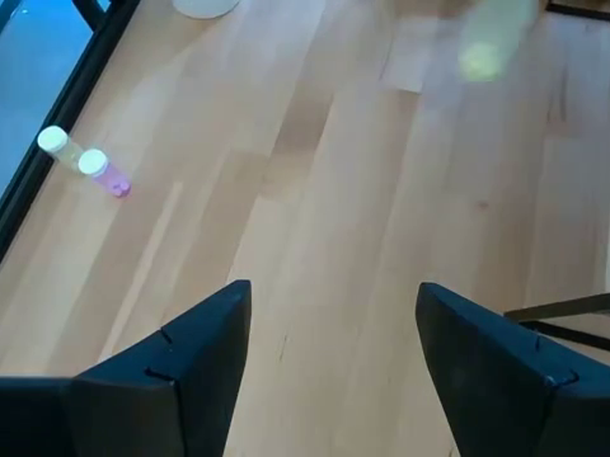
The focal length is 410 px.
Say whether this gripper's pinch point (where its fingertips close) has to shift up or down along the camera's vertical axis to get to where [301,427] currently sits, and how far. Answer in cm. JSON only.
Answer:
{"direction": "down", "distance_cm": 15.8}

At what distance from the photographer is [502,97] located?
1.540 ft

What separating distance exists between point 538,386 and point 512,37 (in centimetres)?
54.8

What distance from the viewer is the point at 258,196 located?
0.443m

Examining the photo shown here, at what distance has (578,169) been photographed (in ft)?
1.429

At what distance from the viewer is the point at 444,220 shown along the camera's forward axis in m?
0.424

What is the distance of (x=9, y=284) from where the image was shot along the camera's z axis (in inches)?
16.62

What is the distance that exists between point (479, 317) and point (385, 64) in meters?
0.466

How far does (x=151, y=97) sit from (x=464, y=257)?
400 mm

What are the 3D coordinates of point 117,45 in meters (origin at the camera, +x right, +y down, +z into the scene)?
(-0.242, -0.237, 0.524)

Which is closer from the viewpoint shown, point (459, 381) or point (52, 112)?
point (459, 381)

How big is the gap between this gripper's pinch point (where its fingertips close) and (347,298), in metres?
0.298

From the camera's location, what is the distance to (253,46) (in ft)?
1.678

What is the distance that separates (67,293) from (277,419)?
248 mm

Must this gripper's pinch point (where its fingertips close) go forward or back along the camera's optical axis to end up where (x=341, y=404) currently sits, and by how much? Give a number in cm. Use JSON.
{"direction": "forward", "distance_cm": 26.1}

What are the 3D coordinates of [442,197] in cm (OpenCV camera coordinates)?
(14.4, -3.3, 43.2)

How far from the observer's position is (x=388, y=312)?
1.298ft

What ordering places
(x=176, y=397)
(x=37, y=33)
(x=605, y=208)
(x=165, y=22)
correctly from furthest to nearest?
(x=37, y=33) > (x=165, y=22) > (x=605, y=208) > (x=176, y=397)

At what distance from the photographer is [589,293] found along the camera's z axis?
1.285 ft

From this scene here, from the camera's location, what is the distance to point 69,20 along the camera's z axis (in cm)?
165.2

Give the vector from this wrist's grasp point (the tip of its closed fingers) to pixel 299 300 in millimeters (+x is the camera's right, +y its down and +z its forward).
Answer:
(-14, 50, 295)

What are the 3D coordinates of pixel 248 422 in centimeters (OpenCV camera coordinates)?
(-5.1, 17.6, 36.9)

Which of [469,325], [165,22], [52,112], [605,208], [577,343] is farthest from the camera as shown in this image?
[165,22]

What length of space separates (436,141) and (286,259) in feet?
0.689

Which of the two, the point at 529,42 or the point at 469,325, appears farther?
the point at 529,42

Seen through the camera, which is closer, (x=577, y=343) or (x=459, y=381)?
(x=459, y=381)

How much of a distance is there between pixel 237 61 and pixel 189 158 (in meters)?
0.141
